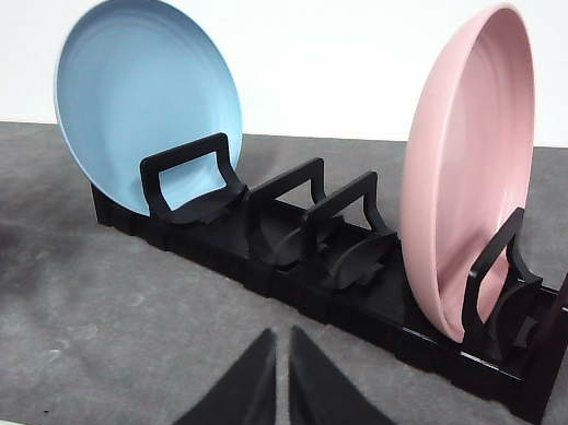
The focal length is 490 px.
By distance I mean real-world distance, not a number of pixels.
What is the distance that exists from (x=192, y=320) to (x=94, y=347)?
65 millimetres

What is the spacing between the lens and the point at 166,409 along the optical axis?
0.278 m

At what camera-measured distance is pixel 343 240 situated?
43.5 centimetres

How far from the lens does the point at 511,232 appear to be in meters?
0.328

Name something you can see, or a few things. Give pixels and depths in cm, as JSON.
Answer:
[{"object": "black plate rack", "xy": [359, 283], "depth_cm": 36.9}, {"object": "pink plate", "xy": [463, 184], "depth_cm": 35.8}, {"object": "blue plate", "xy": [145, 102], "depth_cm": 46.8}]

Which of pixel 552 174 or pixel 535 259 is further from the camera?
pixel 552 174

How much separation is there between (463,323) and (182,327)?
18.4 centimetres

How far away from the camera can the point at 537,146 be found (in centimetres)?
67.4

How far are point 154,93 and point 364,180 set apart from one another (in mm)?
223

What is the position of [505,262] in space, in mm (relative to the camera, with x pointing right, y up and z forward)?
(159, -36, 357)

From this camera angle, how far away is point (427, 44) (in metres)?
0.647

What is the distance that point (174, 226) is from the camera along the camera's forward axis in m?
0.431

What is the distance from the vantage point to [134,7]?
441mm

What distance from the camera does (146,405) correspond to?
0.281m

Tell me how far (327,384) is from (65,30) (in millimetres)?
757

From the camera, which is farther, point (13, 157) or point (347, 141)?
point (347, 141)

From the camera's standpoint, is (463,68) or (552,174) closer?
(463,68)

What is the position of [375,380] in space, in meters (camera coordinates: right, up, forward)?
(0.056, -0.103, 0.300)
